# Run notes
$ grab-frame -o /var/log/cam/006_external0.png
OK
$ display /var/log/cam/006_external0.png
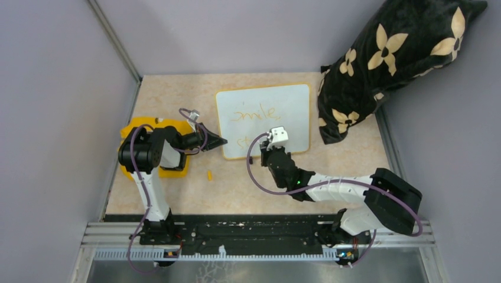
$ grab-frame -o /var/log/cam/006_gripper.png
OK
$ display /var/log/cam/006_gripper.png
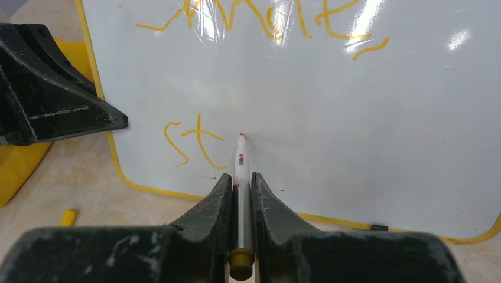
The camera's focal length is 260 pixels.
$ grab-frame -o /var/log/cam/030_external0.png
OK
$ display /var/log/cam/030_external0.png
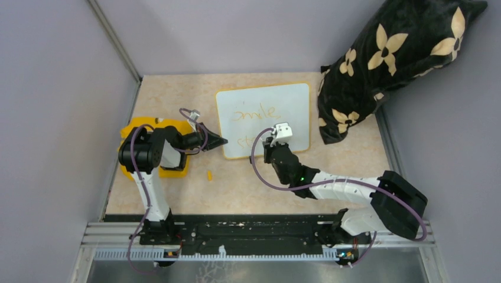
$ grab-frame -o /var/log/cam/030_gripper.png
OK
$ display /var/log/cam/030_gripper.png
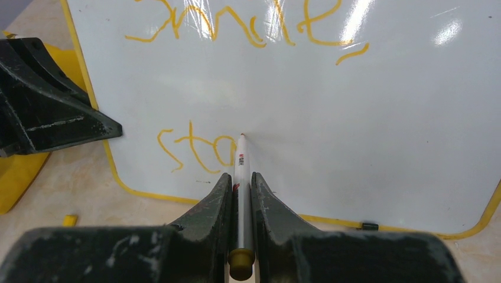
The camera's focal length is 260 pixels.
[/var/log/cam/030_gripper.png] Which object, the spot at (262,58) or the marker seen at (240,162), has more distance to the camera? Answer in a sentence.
The spot at (262,58) is more distant.
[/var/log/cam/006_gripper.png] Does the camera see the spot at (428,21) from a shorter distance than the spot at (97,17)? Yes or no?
Yes.
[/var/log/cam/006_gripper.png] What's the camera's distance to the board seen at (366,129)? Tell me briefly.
Depth: 18.8 cm.
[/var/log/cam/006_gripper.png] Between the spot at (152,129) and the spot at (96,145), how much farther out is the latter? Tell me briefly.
Approximately 9.9 cm.
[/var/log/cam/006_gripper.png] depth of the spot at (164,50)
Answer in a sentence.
Its depth is about 20.0 cm.
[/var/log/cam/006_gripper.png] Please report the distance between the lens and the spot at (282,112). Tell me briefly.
Approximately 19.8 cm.
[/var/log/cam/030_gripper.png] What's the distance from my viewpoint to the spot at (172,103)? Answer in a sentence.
The camera is 22.5 cm from the spot at (172,103).
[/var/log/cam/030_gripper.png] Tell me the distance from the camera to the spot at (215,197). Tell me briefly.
Looks like 10.4 cm.
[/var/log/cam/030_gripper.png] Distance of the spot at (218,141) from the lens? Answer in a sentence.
It's roughly 23.2 cm from the lens.
